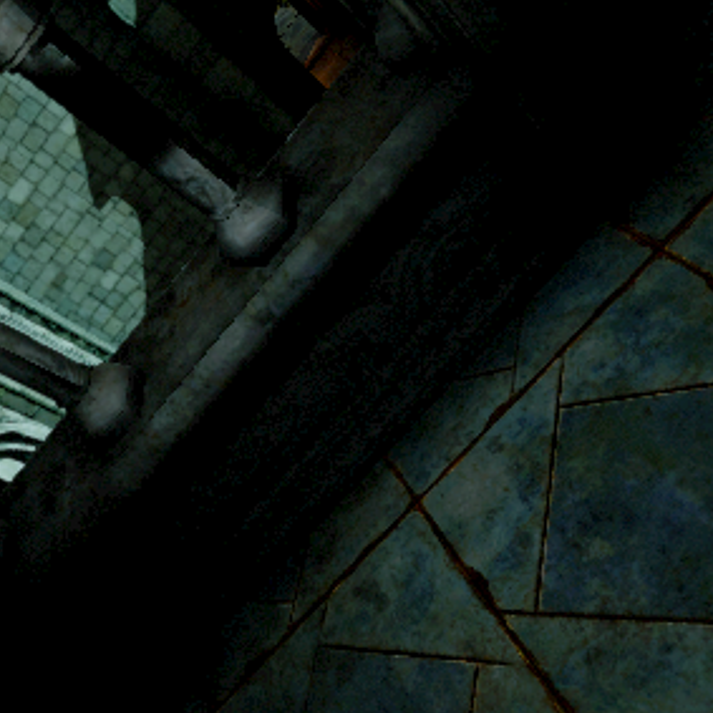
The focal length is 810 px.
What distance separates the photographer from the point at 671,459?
272 cm

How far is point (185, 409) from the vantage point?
312cm

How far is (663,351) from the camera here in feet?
9.64

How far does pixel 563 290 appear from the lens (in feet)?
11.1

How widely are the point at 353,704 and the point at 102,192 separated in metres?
12.4

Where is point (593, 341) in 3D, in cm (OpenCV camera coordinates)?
(91, -5, 316)

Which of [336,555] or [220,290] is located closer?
[220,290]

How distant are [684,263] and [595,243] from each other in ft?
1.37

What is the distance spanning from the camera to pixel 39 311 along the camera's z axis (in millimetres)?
14034

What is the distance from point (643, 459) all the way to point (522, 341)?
0.80 m

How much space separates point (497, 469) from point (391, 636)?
774 mm

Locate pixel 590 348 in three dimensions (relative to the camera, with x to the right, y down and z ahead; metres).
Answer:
(0.90, -0.02, 3.15)

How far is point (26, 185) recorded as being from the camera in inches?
530

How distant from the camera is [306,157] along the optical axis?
3.31 meters

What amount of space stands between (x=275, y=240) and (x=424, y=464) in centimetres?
113

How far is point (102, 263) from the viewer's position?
14.5 meters

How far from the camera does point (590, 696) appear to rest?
2.49 m

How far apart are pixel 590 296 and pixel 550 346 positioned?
252 millimetres

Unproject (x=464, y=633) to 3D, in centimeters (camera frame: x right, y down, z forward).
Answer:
(39, 102, 289)
